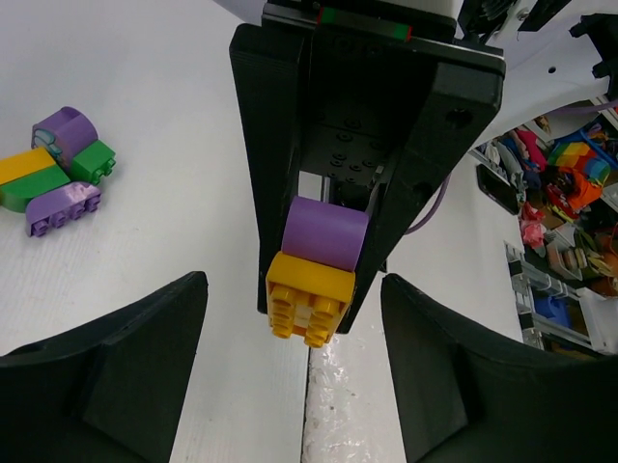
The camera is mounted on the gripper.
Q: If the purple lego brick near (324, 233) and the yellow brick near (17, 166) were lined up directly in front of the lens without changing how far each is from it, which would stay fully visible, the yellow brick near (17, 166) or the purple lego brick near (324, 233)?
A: The purple lego brick.
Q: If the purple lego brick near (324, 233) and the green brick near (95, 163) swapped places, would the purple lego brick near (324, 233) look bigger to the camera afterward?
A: No.
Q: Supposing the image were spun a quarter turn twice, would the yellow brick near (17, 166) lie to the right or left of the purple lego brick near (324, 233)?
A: Right.
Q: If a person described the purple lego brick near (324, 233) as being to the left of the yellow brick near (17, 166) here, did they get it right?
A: No.
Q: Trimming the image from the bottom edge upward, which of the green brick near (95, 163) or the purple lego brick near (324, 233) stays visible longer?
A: The green brick.
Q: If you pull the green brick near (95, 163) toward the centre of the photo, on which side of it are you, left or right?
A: Right.
